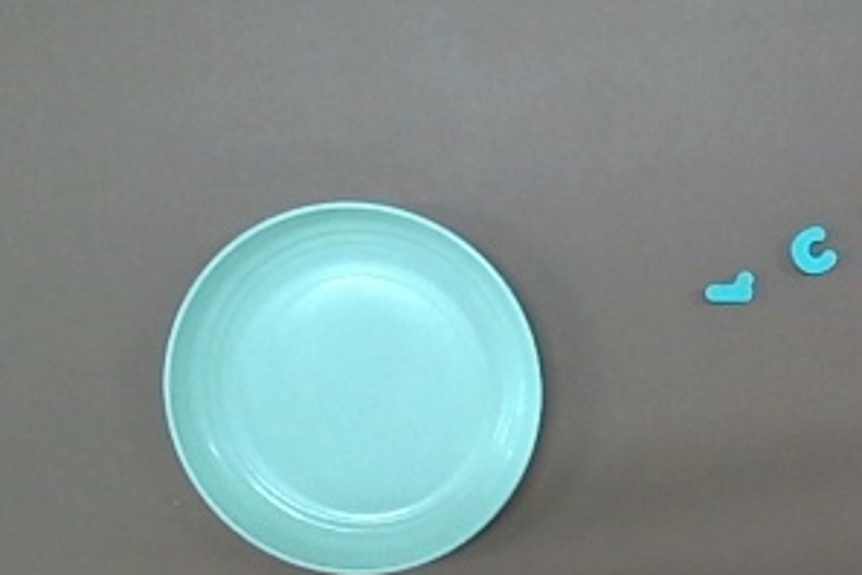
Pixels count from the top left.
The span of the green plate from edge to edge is 7.8 in.
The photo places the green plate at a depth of 23.8 in.
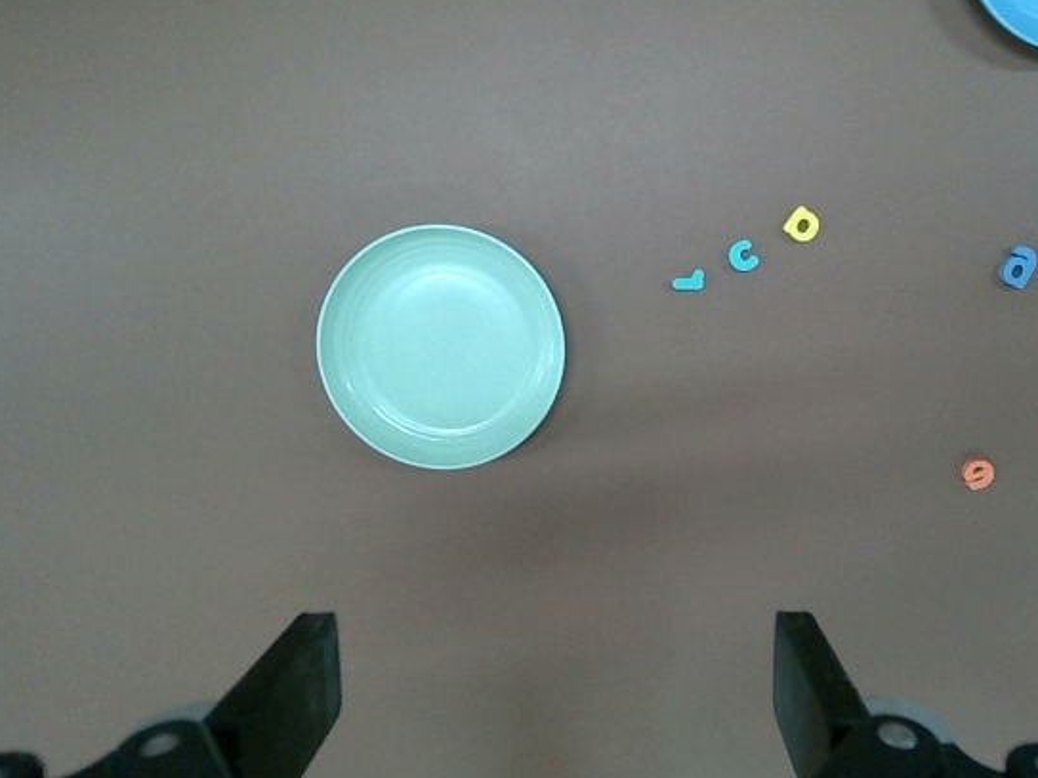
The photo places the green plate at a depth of 23.8 in.
